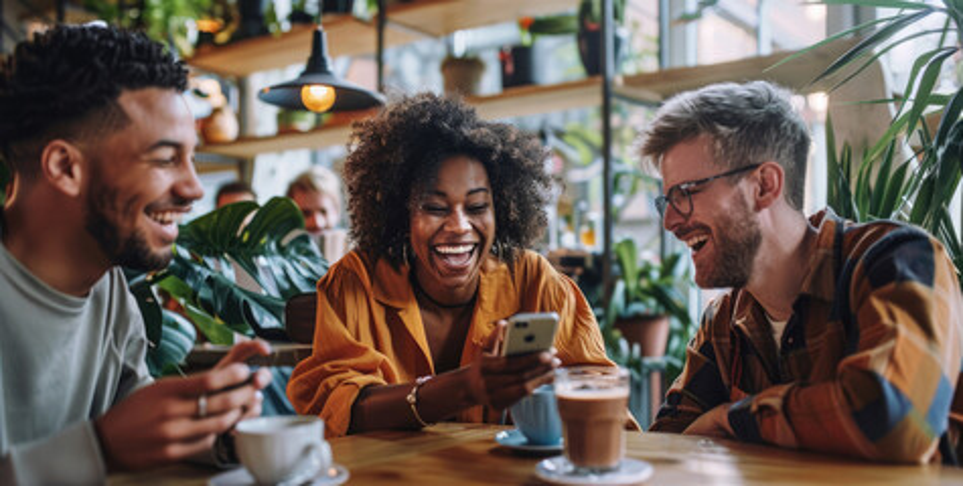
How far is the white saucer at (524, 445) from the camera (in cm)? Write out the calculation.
Opposite edges: (496, 433), (562, 450)
True size ≈ 10.3 cm
Size in pixels = √((562 - 496)² + (450 - 433)²) = 68 px
Focal length ≈ 830 px
Distance = focal length · true size / size in pixels = 830 · 10.3 / 68 = 125.7 cm
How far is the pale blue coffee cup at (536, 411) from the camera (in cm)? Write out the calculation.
Opposite edges: (543, 384), (543, 446)
True size ≈ 9.2 cm
Size in pixels = 446 - 384 = 62 px
Distance = focal length · true size / size in pixels = 830 · 9.2 / 62 = 123.2 cm
